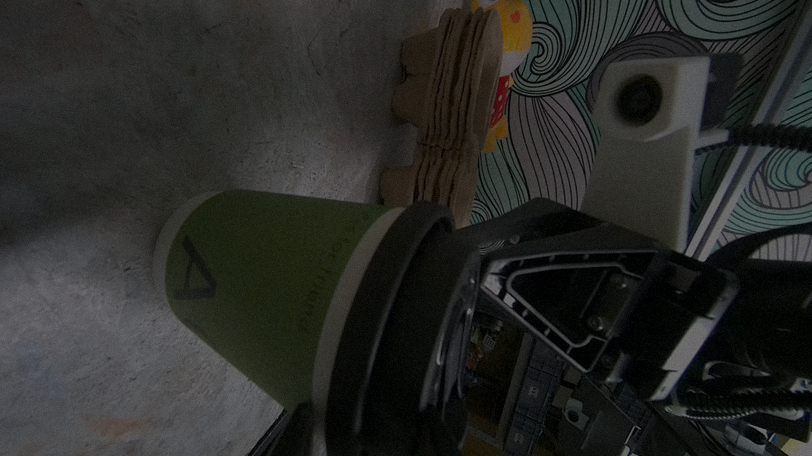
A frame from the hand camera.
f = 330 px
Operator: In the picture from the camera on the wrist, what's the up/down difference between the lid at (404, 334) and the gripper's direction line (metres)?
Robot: In end-effector coordinates, the vertical delta from the gripper's pointing axis to the lid at (404, 334) is 0.028 metres up.
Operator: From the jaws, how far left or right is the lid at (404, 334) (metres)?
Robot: For the fingers to line up with the lid at (404, 334), the hand should shift 0.012 metres to the right.
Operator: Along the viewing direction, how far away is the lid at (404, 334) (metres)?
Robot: The lid at (404, 334) appears at a camera distance of 0.083 metres.
